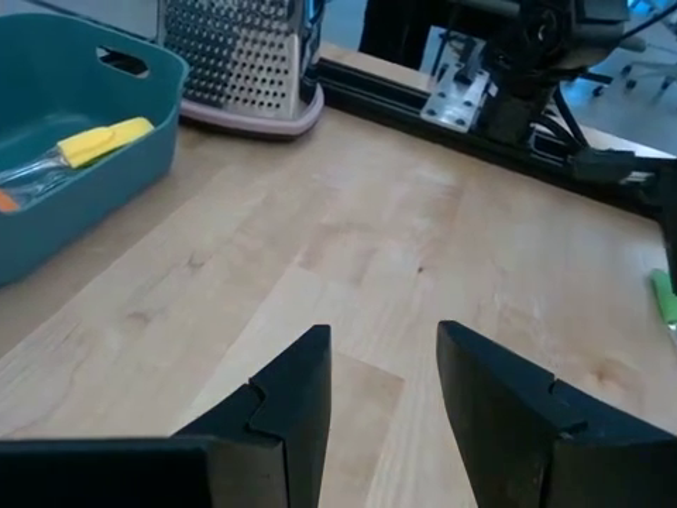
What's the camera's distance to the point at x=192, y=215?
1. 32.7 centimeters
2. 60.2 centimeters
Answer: 1
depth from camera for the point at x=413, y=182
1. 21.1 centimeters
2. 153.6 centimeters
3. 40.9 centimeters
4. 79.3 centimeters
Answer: 3
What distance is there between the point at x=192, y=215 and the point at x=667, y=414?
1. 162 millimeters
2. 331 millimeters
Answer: 2
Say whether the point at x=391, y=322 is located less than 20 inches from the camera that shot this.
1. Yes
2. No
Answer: 1
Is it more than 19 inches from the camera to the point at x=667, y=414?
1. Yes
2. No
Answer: 2
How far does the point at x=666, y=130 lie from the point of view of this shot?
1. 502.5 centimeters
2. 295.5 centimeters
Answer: 2
